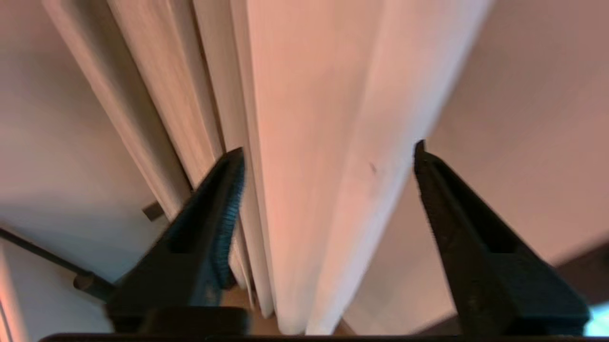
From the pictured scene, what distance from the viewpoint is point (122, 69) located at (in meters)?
0.416

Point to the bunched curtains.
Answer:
(304,142)

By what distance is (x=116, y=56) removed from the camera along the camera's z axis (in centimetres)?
40.0

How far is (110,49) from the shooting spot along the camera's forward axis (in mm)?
389

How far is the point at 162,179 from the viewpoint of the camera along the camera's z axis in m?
0.607

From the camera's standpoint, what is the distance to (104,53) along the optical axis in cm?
38.4
